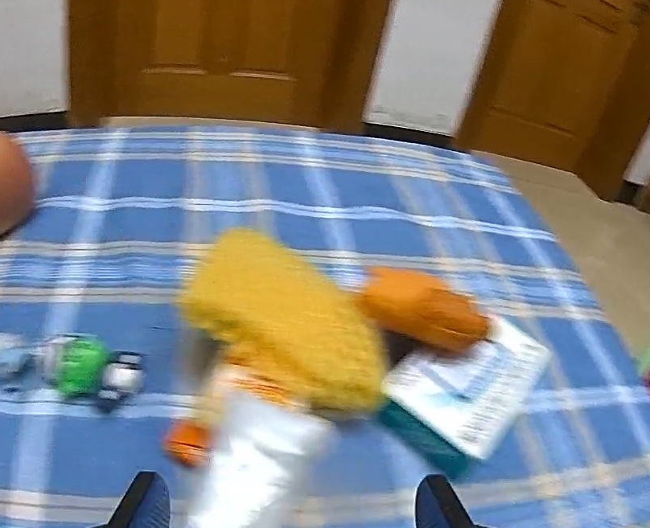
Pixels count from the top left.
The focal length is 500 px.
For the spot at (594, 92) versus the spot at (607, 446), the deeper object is the spot at (594, 92).
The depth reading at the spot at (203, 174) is 0.33 metres.
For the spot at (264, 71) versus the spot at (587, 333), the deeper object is the spot at (264, 71).
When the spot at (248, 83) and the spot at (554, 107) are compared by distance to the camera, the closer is the spot at (248, 83).
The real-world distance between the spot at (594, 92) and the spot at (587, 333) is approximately 2.17 metres.
